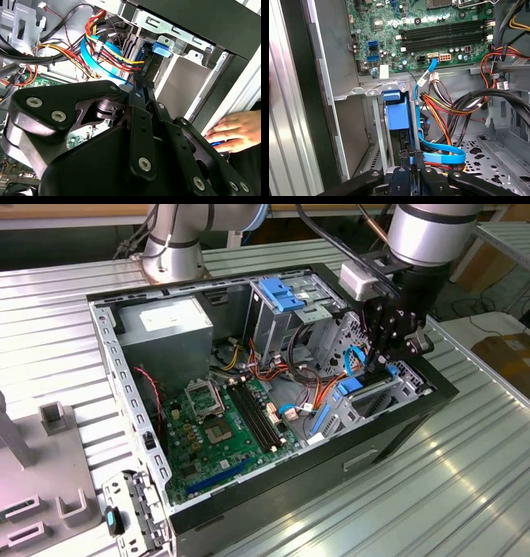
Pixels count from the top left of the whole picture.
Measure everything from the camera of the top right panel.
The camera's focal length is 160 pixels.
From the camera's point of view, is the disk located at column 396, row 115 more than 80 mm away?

yes

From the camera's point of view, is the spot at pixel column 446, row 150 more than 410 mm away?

no

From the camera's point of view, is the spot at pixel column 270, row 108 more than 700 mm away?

no

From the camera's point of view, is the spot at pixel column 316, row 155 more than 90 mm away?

yes

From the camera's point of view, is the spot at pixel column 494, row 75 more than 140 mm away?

yes

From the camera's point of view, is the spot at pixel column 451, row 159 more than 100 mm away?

yes

